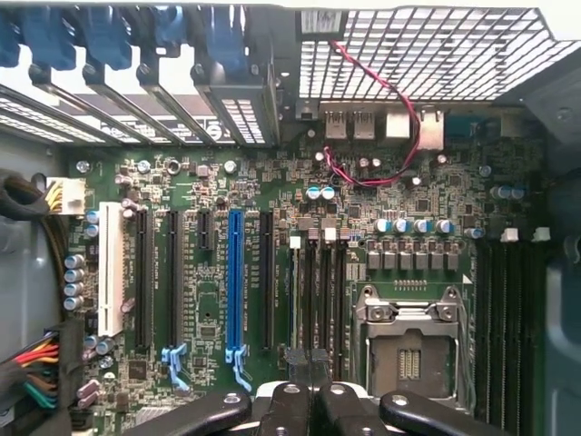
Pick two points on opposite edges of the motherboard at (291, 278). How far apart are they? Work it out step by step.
Real size ≈ 26.7 cm
Endpoints: (82, 290), (478, 268)
Apparent size = √((478 - 82)² + (290 - 268)²) = 397 px
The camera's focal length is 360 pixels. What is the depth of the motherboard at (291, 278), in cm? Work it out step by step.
Depth = focal length · real size / apparent size = 360 · 26.7 / 397 = 24.2 cm
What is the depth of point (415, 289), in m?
0.24
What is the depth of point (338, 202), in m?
0.24
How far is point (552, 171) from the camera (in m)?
0.23
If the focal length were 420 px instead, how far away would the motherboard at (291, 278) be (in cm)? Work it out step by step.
Depth = focal length · real size / apparent size = 420 · 26.7 / 397 = 28.2 cm
